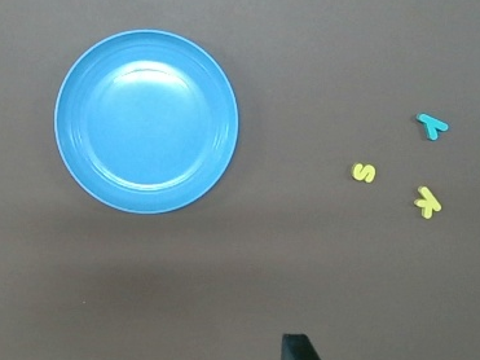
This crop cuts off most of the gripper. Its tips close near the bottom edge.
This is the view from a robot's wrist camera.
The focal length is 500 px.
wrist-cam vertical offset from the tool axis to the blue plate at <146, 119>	up by 6.7cm
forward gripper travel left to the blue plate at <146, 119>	39.8cm
